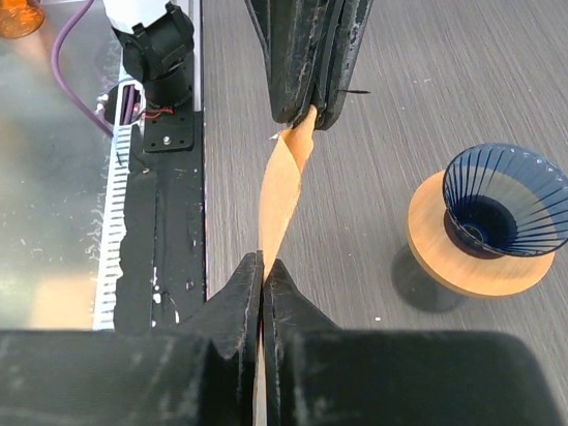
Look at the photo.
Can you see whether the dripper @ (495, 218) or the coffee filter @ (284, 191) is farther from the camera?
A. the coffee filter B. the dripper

B. the dripper

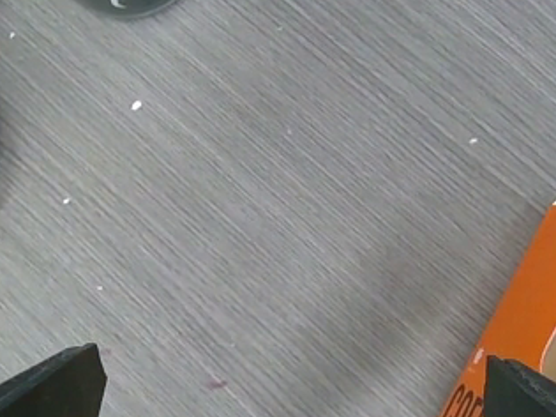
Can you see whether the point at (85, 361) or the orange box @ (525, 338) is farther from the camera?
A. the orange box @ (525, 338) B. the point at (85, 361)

A. the orange box @ (525, 338)

